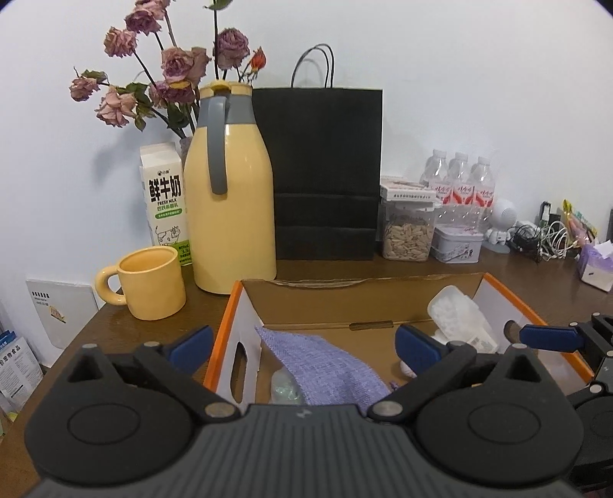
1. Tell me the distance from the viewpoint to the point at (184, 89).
0.366 m
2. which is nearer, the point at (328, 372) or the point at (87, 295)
the point at (328, 372)
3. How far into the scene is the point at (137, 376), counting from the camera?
0.079 m
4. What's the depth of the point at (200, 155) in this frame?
0.359 m
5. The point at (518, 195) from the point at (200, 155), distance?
0.789 m
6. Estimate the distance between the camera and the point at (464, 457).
0.039 m
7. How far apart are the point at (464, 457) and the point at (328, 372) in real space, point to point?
0.194 m
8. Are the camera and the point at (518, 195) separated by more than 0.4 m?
yes
